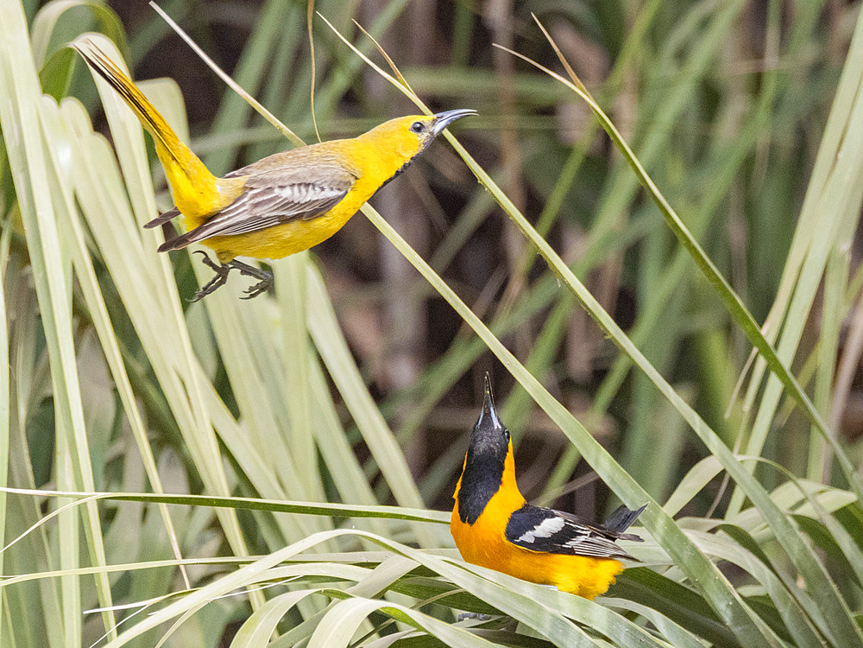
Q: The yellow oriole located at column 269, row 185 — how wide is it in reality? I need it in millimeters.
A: About 51 mm.
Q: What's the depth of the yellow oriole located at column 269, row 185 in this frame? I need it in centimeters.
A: About 47.1 cm.
